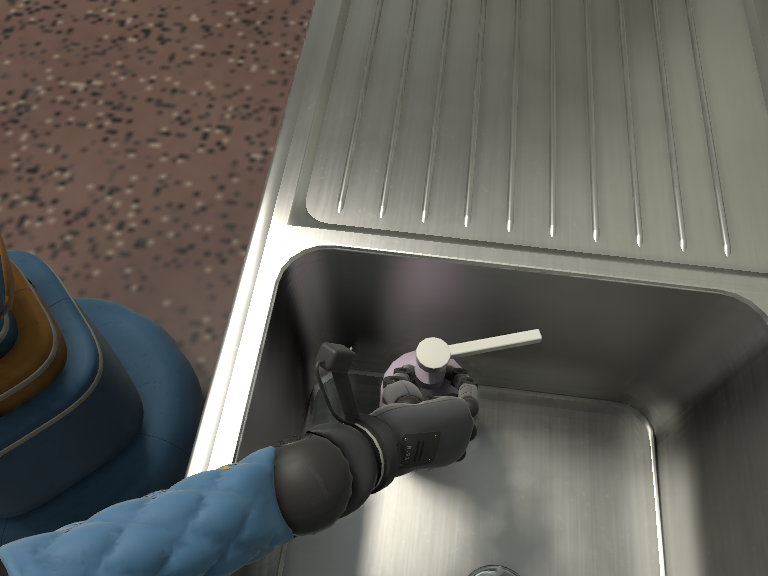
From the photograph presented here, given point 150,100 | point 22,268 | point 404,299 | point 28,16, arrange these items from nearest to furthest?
point 404,299 < point 22,268 < point 150,100 < point 28,16

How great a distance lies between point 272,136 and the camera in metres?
1.94

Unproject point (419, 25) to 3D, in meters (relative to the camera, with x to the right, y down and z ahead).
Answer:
(0.045, -0.336, 0.854)

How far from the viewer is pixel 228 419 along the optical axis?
0.58 m

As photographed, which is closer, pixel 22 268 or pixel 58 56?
pixel 22 268

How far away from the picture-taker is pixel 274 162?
0.73 meters

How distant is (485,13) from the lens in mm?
866

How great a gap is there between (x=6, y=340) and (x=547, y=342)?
77.3 centimetres

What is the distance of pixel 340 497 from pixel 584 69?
60.7 cm

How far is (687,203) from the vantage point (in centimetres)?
72.0

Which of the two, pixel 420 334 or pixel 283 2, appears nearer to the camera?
pixel 420 334

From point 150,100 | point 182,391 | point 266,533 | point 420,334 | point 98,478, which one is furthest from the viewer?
point 150,100

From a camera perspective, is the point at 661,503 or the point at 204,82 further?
the point at 204,82

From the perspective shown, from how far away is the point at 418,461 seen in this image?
57.9 cm

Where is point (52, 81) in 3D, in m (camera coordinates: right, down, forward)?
(-1.008, -0.628, 2.029)

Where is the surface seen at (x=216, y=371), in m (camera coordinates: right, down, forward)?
(-0.152, 0.076, 0.605)

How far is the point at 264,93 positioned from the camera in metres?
2.02

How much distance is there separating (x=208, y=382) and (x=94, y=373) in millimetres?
492

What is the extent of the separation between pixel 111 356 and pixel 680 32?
1.05 meters

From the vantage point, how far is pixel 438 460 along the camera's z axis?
59.4 centimetres

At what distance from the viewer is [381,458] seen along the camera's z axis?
52.9 cm

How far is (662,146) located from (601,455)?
39.2 centimetres

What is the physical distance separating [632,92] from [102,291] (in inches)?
53.10
